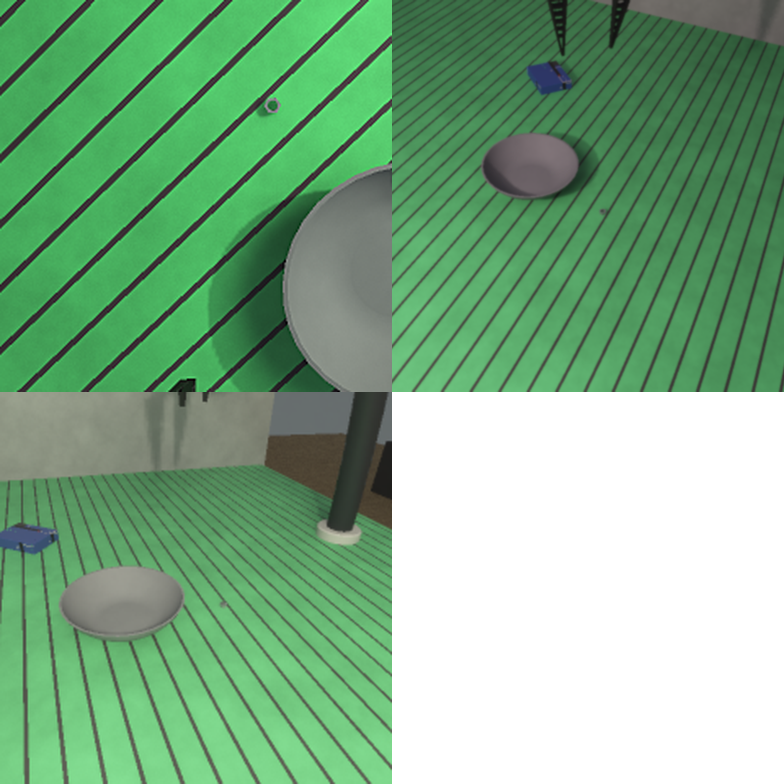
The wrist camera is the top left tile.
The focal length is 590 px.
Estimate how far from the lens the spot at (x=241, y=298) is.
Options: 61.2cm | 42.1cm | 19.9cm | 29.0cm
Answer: 42.1cm
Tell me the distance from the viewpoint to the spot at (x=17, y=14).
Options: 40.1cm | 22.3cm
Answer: 40.1cm
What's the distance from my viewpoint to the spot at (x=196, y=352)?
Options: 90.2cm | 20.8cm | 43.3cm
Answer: 43.3cm
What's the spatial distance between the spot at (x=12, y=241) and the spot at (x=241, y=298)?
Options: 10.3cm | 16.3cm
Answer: 16.3cm
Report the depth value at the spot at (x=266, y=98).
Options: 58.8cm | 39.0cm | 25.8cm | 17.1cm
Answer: 39.0cm
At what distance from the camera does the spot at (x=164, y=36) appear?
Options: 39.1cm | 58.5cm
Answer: 39.1cm
